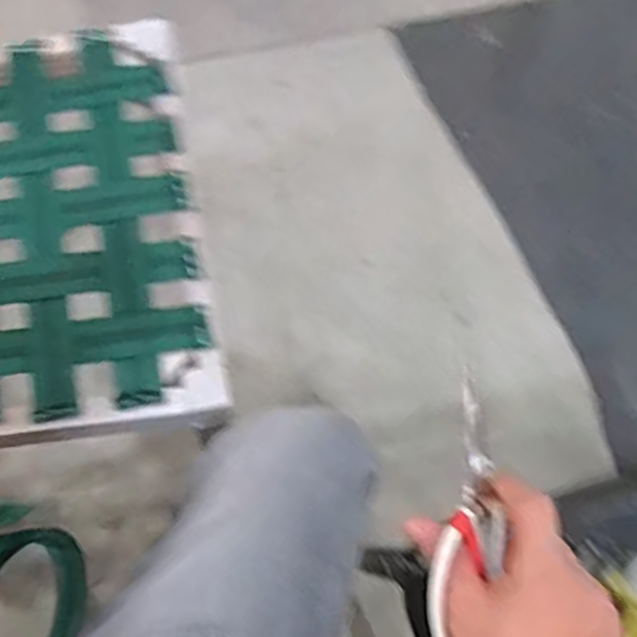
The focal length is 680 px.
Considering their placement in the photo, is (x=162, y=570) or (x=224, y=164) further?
(x=224, y=164)

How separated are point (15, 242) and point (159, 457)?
1.486ft

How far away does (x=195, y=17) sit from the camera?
55.39 inches

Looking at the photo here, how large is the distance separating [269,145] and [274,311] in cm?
34.0

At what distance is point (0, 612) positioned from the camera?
2.857 feet

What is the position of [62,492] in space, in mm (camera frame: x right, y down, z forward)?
(-388, 262, 971)

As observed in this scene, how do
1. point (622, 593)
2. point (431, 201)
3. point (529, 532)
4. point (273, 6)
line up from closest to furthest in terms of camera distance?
1. point (529, 532)
2. point (622, 593)
3. point (431, 201)
4. point (273, 6)

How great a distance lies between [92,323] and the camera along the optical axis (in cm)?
63.0

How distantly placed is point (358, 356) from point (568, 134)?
52.7 centimetres

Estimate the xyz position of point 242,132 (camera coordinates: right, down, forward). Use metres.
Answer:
(-0.146, -0.339, 1.253)

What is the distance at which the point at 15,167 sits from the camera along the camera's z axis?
0.678 meters

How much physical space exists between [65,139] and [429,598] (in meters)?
0.567

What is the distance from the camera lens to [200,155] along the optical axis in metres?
1.210

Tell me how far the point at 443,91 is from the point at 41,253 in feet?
2.875

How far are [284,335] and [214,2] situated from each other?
76.4 cm

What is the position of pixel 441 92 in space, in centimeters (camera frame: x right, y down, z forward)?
(21.1, -40.5, 129.0)

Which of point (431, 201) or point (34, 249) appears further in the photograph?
point (431, 201)

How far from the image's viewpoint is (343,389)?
1080 mm

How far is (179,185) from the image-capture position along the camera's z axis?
698 millimetres

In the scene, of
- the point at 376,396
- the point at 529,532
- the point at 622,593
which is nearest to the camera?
the point at 529,532

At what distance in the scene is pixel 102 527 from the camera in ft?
3.203

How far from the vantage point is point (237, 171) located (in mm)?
1217

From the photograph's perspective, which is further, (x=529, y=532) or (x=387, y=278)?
(x=387, y=278)
